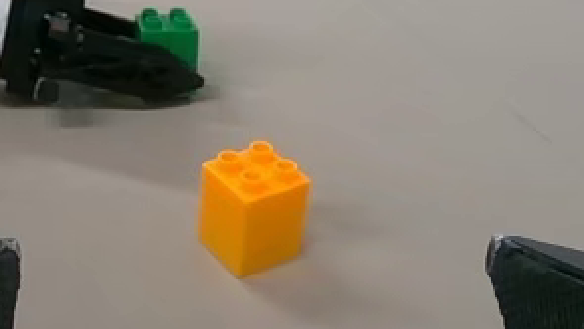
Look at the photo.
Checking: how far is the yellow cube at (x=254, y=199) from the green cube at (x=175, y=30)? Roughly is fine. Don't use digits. Fifteen centimetres.
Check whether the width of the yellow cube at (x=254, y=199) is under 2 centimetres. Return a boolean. False
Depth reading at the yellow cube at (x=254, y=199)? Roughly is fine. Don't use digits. Twenty-nine centimetres.
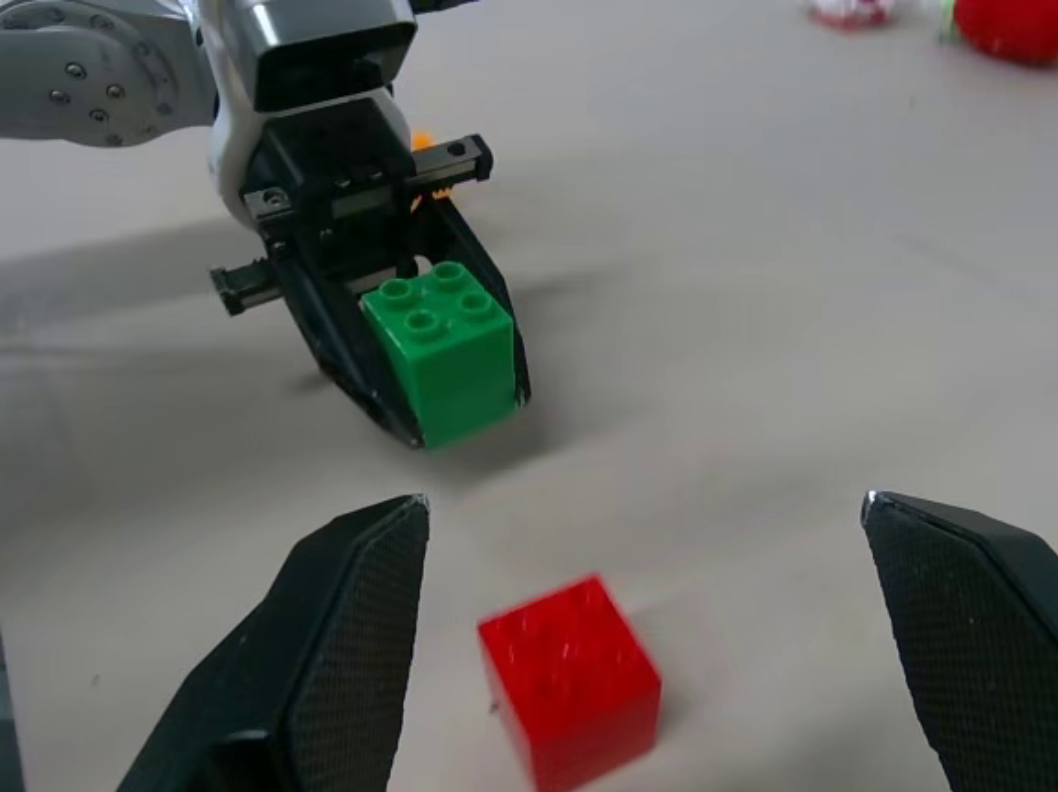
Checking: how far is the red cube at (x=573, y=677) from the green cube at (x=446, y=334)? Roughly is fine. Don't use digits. Nine centimetres.
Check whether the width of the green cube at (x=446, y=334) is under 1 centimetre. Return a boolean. False
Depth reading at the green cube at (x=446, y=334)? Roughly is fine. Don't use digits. Nineteen centimetres.
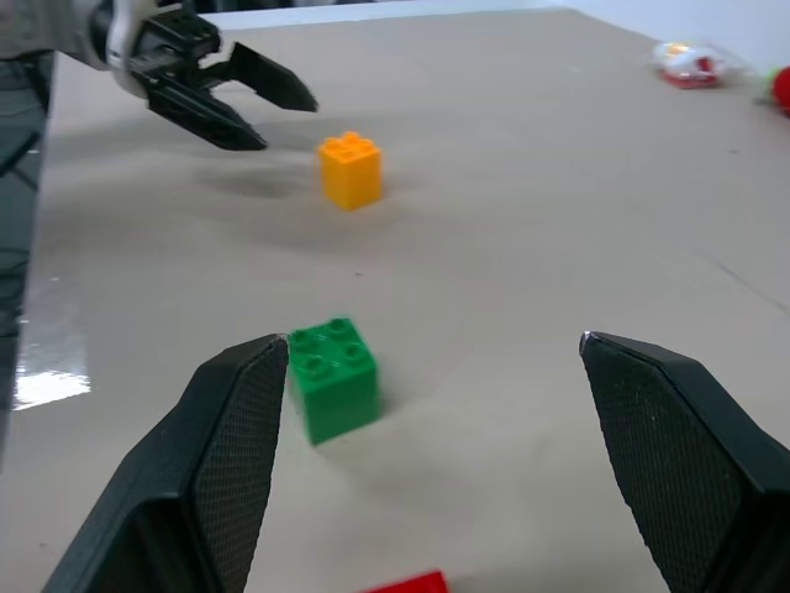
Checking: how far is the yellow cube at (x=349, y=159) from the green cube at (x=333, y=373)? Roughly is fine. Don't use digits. Seventeen centimetres.
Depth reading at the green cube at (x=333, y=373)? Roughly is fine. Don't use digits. Eighteen centimetres.
